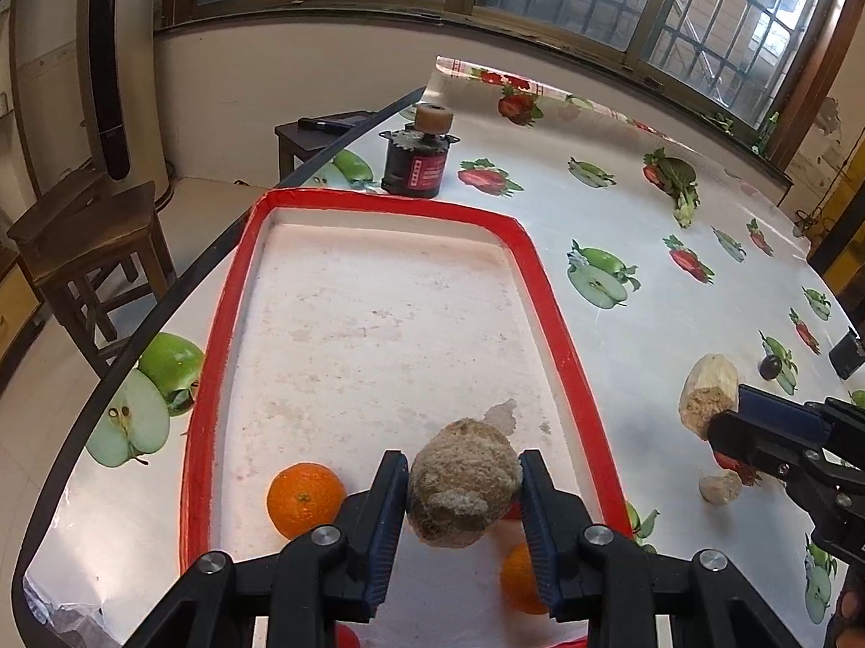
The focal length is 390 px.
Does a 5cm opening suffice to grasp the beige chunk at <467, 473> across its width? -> yes
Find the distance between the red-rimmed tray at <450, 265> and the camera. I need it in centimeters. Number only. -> 28.6
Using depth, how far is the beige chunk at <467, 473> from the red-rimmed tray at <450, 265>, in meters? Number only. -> 0.209
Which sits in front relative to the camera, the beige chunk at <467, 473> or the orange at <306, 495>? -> beige chunk
